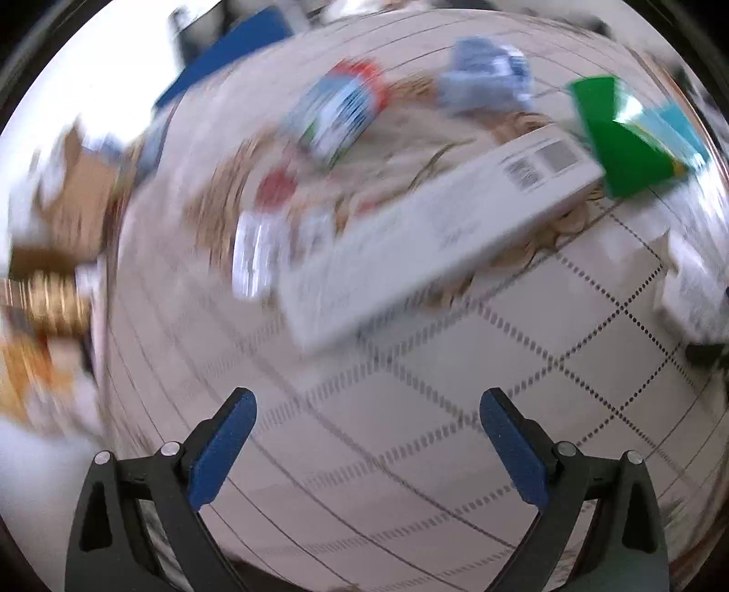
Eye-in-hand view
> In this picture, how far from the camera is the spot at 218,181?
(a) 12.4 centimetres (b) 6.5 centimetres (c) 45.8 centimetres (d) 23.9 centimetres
d
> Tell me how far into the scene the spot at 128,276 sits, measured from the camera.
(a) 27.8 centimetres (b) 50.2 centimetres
a
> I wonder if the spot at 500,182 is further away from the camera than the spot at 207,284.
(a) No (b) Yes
a
